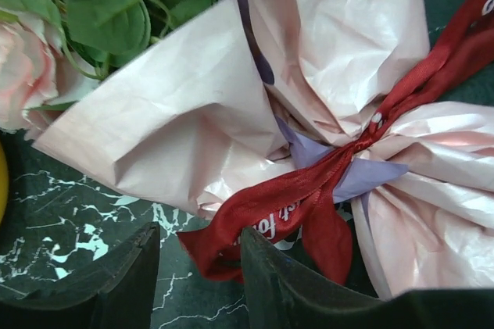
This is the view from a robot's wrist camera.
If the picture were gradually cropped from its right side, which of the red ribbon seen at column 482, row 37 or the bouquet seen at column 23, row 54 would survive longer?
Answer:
the bouquet
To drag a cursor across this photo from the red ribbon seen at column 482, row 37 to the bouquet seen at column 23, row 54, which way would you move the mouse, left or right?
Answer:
left
